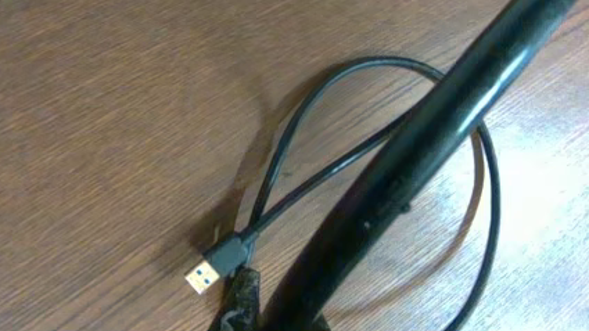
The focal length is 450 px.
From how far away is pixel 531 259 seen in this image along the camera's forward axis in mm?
313

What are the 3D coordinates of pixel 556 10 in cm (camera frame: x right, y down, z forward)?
(3.6, -2.1, 6.1)

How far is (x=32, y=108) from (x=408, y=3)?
0.716 ft

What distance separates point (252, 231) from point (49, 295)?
0.329 feet

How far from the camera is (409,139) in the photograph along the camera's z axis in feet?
0.20

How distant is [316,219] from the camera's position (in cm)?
25.6

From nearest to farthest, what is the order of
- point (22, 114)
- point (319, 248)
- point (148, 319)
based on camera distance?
point (319, 248) → point (22, 114) → point (148, 319)

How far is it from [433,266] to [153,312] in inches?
6.55

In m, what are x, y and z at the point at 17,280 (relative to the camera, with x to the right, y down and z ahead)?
(-0.127, 0.053, 0.204)

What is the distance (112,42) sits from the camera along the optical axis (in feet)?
0.71

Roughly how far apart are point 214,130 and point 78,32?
0.08 metres

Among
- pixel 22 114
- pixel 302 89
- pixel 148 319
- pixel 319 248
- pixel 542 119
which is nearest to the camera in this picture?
pixel 319 248

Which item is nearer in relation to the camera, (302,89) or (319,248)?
(319,248)

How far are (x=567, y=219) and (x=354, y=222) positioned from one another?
12.58 inches

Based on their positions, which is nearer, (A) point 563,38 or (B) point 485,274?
(B) point 485,274

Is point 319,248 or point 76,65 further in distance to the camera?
point 76,65

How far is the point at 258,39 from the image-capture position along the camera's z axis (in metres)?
0.24

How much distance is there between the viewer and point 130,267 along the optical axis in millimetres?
222

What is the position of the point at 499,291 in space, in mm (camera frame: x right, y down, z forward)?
(134, 82, 303)

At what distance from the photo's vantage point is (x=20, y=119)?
202 mm

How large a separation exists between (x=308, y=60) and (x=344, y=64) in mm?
23

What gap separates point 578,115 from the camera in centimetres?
32.7

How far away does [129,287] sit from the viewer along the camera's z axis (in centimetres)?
22.2
